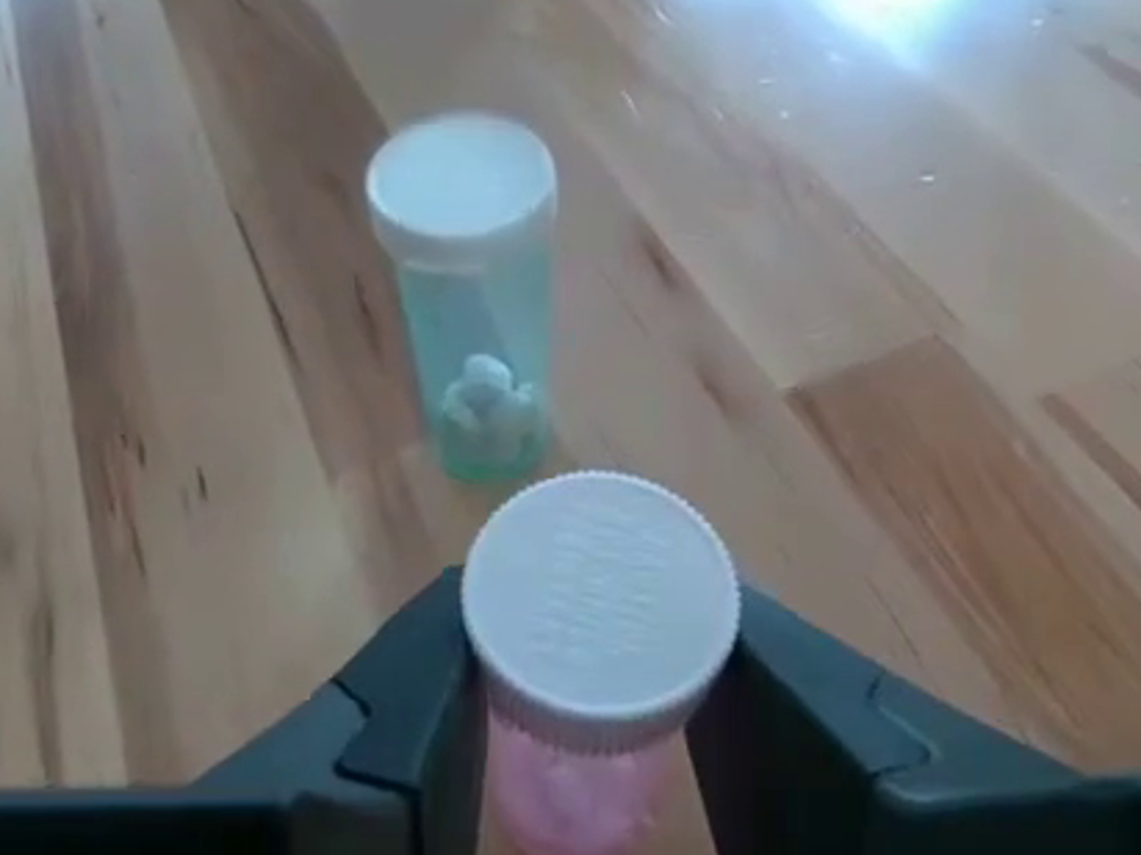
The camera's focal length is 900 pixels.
[request] Is the pale green bottle located at (474,300) more than 1 cm wide, edge to edge? Reply YES or NO.
[reply] YES
[request] How far away from the viewer does the pink bottle located at (577,673) sit? Measure in cm. A rough figure will do.
[reply] 8
[request] the depth at the pale green bottle located at (474,300)? Measure in cm. A rough figure will do.
[reply] 13
